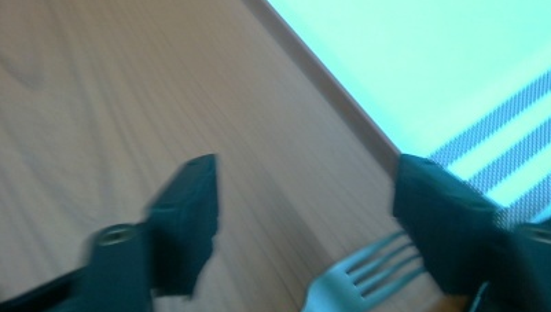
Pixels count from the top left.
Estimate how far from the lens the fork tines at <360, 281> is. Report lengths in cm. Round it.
14 cm
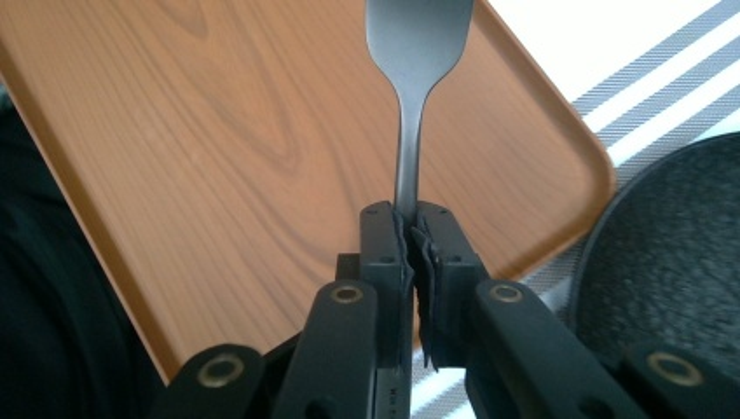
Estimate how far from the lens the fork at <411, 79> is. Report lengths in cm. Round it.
10 cm
